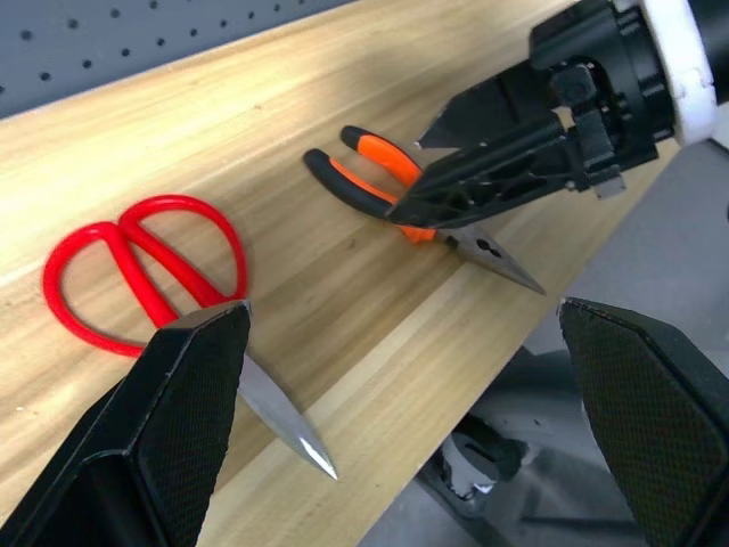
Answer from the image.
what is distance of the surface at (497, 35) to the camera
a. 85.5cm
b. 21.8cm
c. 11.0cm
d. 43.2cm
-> d.
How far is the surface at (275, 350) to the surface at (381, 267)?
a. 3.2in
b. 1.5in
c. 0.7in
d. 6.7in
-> a.
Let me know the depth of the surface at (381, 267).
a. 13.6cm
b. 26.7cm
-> b.
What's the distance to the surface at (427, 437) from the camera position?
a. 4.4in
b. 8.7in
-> b.
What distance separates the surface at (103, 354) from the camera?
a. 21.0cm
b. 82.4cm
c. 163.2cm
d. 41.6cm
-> a.
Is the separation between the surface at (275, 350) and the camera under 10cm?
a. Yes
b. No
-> b.
